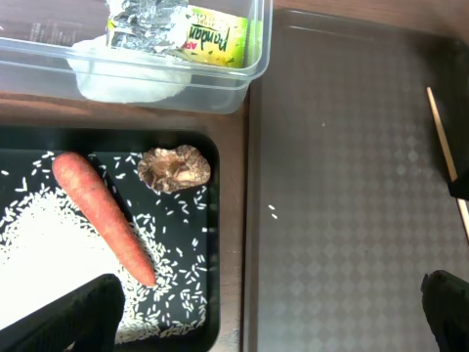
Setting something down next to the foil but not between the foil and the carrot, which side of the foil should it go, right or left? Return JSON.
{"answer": "right"}
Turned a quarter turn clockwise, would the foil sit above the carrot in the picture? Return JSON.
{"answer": "no"}
